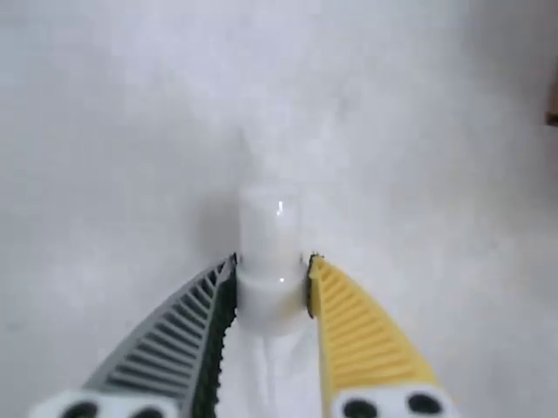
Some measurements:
- How far off is the surface at [157, 373] from the white table located at [105, 114]? (in centimetres)
- The vector from the white table located at [105, 114] to the surface at [157, 373] has a length of 9.2 cm.
- How far off is the surface at [296, 267] from the surface at [360, 401]? (in centimetres)
- The vector from the surface at [360, 401] to the surface at [296, 267] has a length of 5.1 cm.
- How far off is the surface at [46, 375] from the surface at [128, 117]? (in centimetres)
- The vector from the surface at [128, 117] to the surface at [46, 375] has a length of 10.4 cm.
